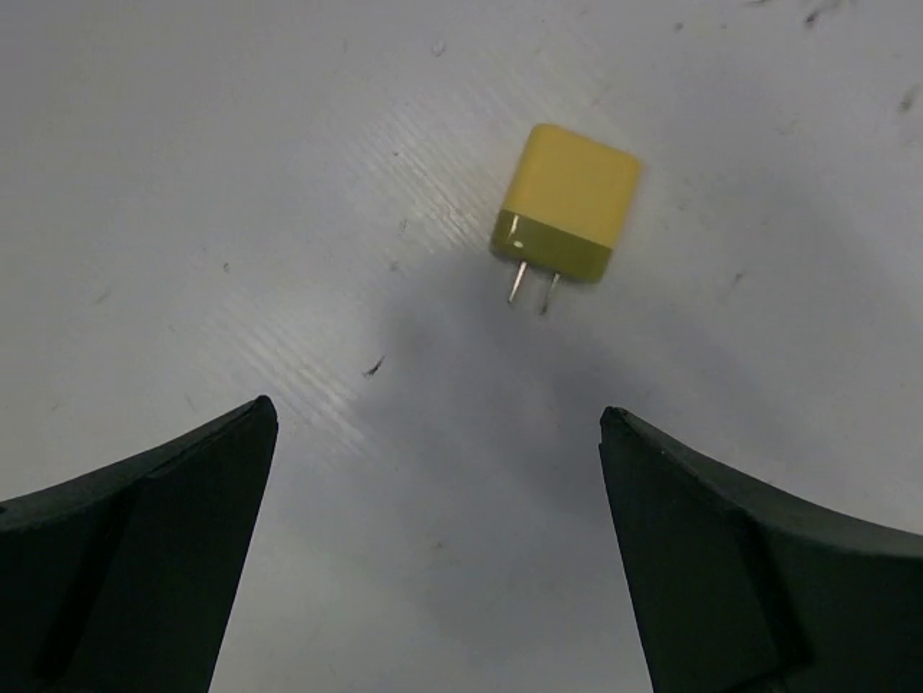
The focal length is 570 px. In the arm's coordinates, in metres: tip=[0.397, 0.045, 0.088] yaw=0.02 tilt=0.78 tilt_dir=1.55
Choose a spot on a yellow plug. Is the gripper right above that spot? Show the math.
Yellow plug: pixel (567, 217)
Where the gripper would land: (439, 373)
Error right in the image: about 0.043 m
Error up in the image: about 0.058 m
Image right, in the arm's axes = (cos(yaw), sin(yaw)) = (cos(0.02), sin(0.02)) = (1.000, 0.020)
Image up, in the arm's axes = (-sin(yaw), cos(yaw)) = (-0.020, 1.000)
Move = error right * image right + error up * image up = 0.043 * (1.000, 0.020) + 0.058 * (-0.020, 1.000) = (0.042, 0.059) m
Target = tip + move = (0.397, 0.045) + (0.042, 0.059) = (0.439, 0.104) m
Distance to move = sqrt(0.042^2 + 0.059^2) = 0.072 m
Lined up (within 0.02 m)? 0.072 >= 0.02, so no
